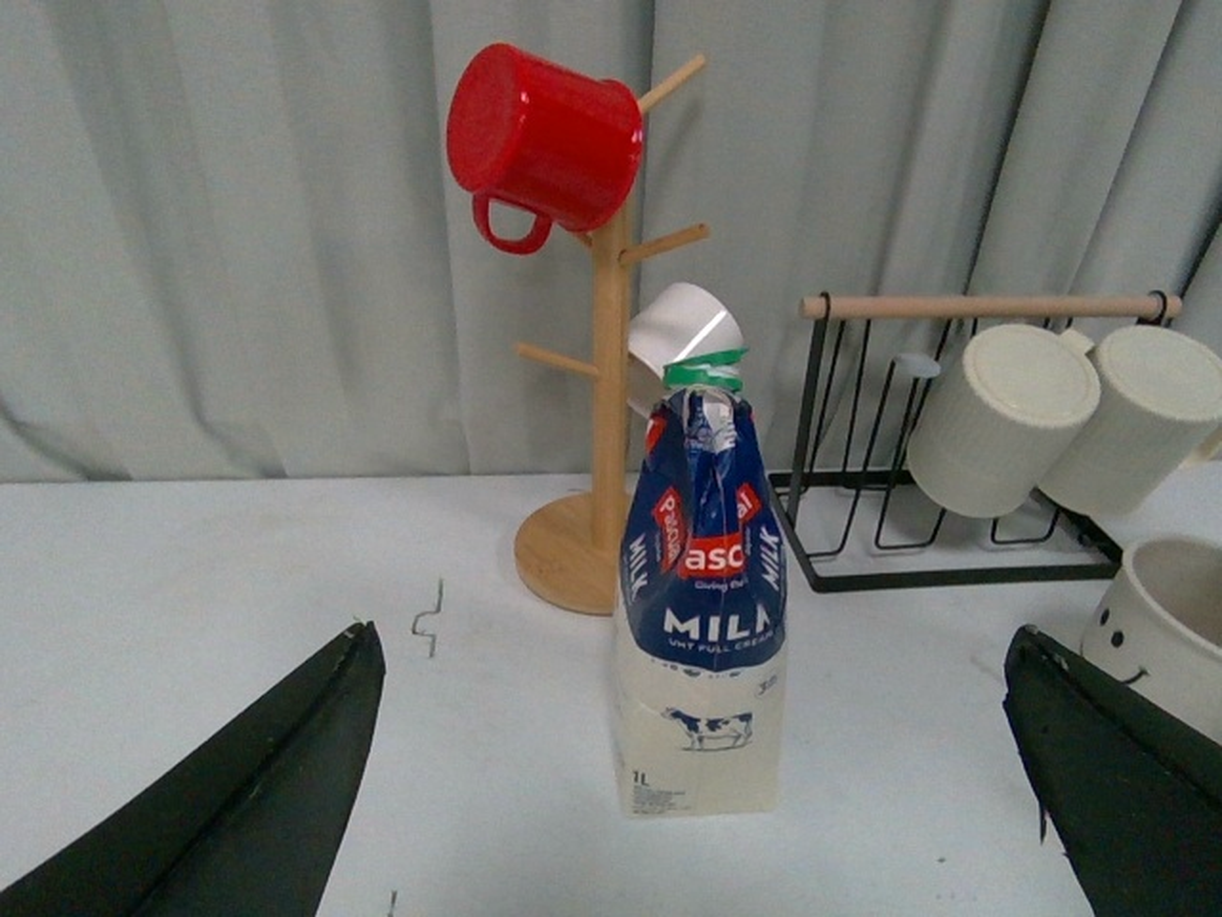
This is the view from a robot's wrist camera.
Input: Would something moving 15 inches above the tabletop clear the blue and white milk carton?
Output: Yes
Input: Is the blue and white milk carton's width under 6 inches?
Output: Yes
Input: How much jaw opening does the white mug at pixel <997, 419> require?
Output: The white mug at pixel <997, 419>: about 3 inches.
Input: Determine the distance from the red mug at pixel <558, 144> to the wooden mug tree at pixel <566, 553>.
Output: About 10 inches.
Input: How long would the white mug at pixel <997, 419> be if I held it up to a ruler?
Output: close to 5 inches
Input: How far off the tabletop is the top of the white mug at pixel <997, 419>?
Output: It reaches 7 inches.
